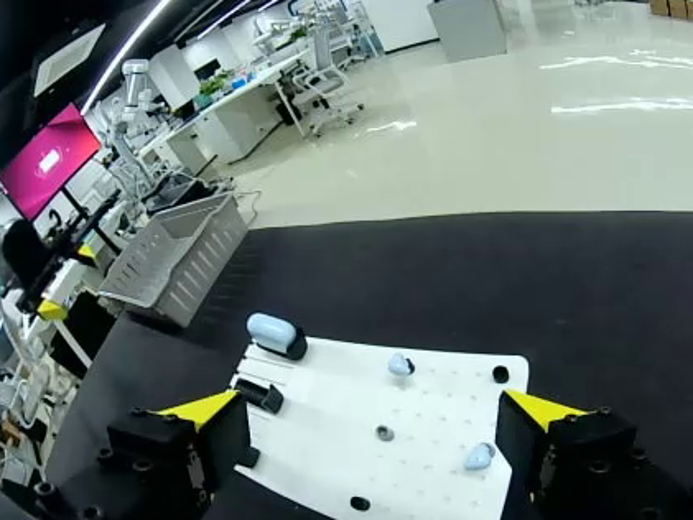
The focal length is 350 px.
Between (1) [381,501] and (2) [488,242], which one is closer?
(1) [381,501]

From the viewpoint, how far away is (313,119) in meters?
3.442

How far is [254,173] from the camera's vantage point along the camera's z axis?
3.318m

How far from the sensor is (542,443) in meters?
0.064

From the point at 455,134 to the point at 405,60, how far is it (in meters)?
2.814

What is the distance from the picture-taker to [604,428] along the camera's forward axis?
5.7 cm

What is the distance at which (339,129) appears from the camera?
313.3cm

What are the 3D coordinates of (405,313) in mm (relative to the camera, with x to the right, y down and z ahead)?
(57, 52, 332)

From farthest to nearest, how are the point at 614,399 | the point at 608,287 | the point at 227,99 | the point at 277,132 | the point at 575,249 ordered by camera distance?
the point at 277,132 → the point at 227,99 → the point at 575,249 → the point at 608,287 → the point at 614,399

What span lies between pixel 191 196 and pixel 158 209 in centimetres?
29.3

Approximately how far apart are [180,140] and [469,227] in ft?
15.866

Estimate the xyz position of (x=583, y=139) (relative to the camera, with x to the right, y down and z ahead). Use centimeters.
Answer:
(132.8, -72.0, 156.9)

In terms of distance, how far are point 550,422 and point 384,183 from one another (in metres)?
2.093

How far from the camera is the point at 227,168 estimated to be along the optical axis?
156.04 inches

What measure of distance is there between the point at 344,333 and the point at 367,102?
11.440 ft

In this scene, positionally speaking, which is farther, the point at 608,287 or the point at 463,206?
the point at 463,206

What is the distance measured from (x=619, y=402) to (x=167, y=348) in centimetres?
57.0

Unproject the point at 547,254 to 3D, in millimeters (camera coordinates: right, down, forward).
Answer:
(195, -7, 300)

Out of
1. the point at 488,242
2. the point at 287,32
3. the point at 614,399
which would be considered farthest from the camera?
the point at 287,32

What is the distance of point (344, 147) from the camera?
9.085 ft

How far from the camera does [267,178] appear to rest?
304.8 cm

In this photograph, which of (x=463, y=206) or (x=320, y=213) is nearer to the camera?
(x=463, y=206)

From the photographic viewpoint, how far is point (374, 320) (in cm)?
34.5
